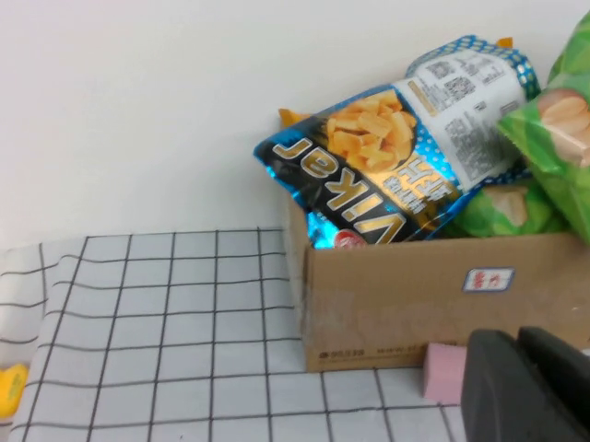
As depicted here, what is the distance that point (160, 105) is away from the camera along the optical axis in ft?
1.81

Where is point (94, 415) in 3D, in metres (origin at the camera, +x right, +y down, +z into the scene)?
(-0.165, 0.157, 0.471)

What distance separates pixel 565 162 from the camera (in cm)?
38.0

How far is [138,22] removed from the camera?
50.2 cm

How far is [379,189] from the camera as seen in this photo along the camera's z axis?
44.3cm

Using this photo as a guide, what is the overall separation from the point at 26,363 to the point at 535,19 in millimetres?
590

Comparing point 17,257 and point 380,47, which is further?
point 17,257

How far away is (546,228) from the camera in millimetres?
434

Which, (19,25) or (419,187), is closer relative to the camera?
(419,187)

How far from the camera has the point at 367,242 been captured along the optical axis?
17.62 inches

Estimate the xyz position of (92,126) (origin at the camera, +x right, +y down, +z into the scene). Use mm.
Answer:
(-198, -102, 557)

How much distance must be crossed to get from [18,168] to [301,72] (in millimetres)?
304

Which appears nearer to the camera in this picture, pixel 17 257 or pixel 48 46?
pixel 48 46

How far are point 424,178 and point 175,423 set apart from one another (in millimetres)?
287

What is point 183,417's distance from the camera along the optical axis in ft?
1.54

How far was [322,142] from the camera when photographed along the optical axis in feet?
1.48

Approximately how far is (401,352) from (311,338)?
86 mm
